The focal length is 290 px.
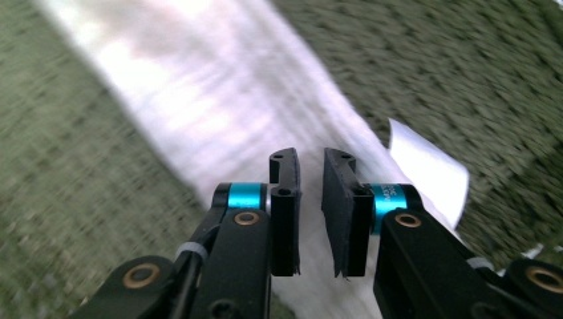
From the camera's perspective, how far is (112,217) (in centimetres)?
14.6

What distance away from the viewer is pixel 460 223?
0.13m

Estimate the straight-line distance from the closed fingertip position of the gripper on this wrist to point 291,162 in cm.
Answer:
2.1

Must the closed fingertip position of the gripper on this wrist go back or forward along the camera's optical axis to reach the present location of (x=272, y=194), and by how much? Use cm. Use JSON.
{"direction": "back", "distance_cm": 3.7}

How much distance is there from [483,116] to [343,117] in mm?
60

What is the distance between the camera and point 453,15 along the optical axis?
0.388 feet

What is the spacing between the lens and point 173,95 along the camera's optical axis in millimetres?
134

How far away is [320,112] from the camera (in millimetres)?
129

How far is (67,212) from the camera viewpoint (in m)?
0.15

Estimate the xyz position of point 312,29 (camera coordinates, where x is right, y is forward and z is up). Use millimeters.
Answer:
(13, 124, 56)

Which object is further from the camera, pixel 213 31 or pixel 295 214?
pixel 213 31

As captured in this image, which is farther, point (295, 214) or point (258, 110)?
point (258, 110)

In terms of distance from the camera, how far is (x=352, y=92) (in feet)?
0.42

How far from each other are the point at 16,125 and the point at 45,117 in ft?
0.05

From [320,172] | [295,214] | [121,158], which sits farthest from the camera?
[121,158]

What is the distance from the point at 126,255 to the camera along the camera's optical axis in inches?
5.80

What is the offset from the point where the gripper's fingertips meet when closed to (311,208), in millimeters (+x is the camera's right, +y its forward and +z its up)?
(3, 4, -12)

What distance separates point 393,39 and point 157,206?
0.439 ft

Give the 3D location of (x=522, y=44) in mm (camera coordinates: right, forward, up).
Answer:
(99, 118, 47)

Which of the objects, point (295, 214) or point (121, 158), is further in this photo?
point (121, 158)

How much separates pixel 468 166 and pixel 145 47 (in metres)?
0.16

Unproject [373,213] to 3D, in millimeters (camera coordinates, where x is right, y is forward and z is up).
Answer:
(25, 78, -15)

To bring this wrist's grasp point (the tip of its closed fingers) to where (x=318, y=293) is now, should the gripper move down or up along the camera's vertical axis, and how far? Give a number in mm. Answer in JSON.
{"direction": "down", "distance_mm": 56}

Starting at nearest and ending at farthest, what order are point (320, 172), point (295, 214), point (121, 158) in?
point (295, 214) → point (320, 172) → point (121, 158)

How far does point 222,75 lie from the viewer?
0.13 metres

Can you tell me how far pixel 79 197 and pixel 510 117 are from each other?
207 millimetres
